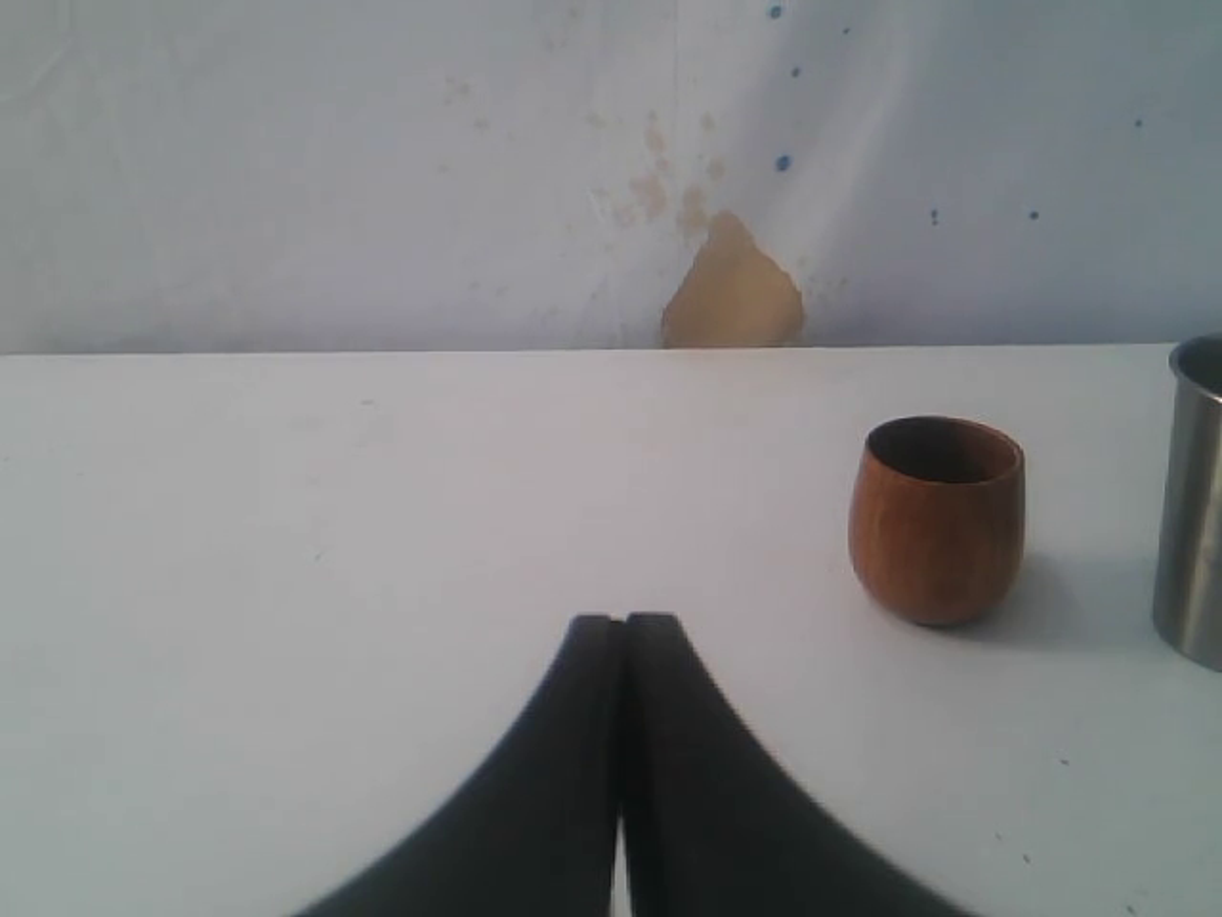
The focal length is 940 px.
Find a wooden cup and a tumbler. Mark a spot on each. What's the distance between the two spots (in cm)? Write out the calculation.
Wooden cup: pixel (936, 522), depth ≈ 38.2 cm
Tumbler: pixel (1198, 501), depth ≈ 36.1 cm
Offset in the image plane ≈ 9.2 cm
Depth offset = 38.2 - 36.1 = 2.1 cm
Straight-line distance = sqrt(offset in the image plane^2 + depth offset^2) = sqrt(9.2^2 + 2.1^2) = 9.4 cm
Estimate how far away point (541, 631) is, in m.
0.426
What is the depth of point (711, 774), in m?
0.079
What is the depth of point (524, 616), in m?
0.436
